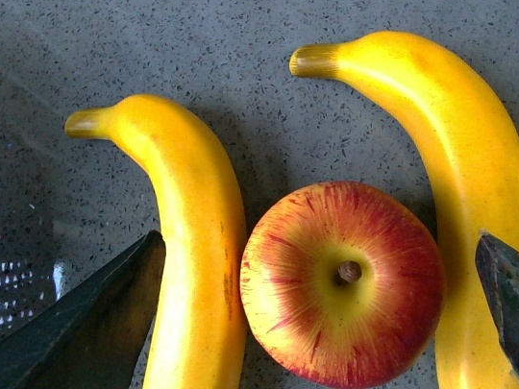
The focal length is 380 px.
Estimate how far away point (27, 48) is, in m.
0.237
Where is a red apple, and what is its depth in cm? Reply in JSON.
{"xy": [343, 278], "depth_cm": 12.0}
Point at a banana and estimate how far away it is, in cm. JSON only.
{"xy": [458, 124], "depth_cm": 16.3}
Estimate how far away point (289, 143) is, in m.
0.205
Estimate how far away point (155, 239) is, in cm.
9.4
